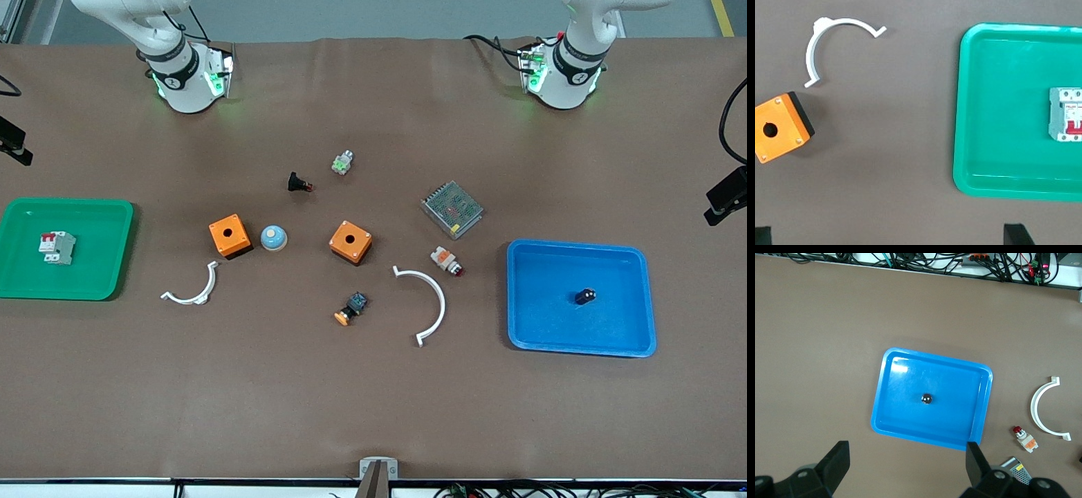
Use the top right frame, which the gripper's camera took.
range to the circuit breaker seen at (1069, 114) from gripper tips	440 mm
